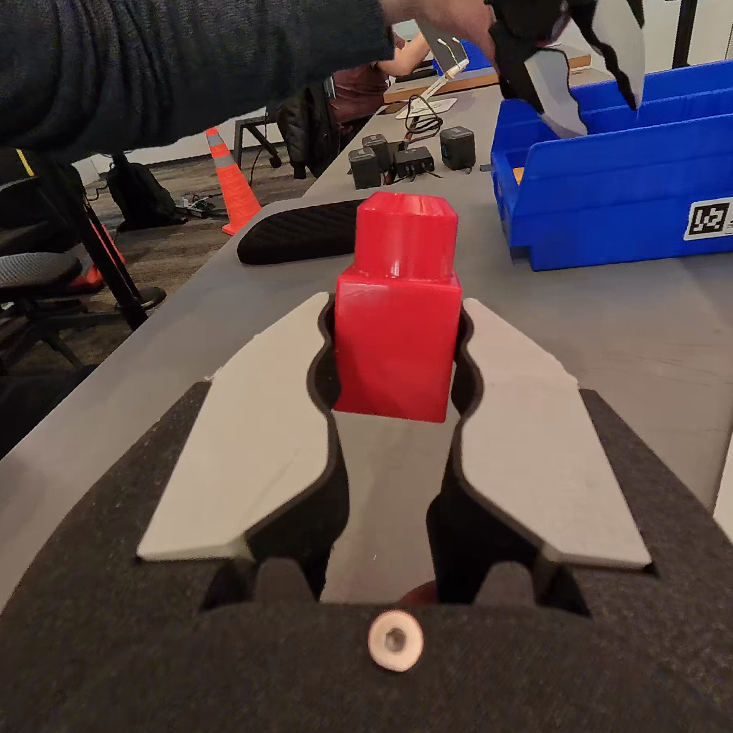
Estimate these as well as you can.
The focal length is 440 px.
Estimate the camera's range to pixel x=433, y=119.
116.8 cm
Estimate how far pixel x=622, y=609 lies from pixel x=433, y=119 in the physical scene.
133.6 cm
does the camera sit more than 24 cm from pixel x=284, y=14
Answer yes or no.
Yes
